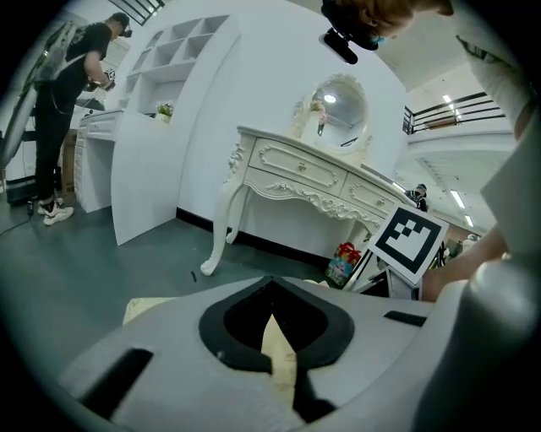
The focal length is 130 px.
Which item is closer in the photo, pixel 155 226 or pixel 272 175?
pixel 272 175

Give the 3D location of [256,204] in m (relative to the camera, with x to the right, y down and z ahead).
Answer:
(-0.106, -0.069, 0.978)

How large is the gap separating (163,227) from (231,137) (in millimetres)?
878

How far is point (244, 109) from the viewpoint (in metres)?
0.783

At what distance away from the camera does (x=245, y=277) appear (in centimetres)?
73.4

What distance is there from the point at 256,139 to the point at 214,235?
1.568ft

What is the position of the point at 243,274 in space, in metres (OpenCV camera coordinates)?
(-0.165, 0.387, 0.748)

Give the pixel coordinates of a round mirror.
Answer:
(338, 106)

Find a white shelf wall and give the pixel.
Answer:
(177, 60)

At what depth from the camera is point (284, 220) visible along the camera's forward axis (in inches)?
39.62

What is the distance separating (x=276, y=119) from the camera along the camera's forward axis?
0.798m

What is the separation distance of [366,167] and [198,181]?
1168 millimetres

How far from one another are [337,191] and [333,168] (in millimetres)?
99

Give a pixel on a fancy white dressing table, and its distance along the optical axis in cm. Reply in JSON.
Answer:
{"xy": [312, 173], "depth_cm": 47.6}

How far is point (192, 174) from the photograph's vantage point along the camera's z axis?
932mm

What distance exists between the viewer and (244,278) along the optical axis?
2.359 feet

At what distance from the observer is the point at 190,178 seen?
94.2 cm

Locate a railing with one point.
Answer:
[447,110]

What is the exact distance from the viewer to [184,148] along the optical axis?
0.837 metres

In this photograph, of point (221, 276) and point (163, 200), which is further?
point (163, 200)

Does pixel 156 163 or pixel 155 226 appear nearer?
pixel 156 163
